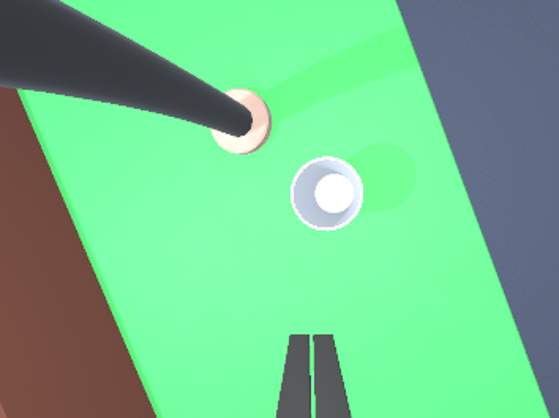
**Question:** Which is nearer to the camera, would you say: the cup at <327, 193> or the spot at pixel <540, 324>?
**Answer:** The cup at <327, 193>.

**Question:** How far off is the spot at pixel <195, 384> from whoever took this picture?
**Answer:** 21.8in.

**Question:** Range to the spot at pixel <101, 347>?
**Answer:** 24.1in.

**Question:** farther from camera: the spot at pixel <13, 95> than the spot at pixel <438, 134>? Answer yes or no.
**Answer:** Yes.

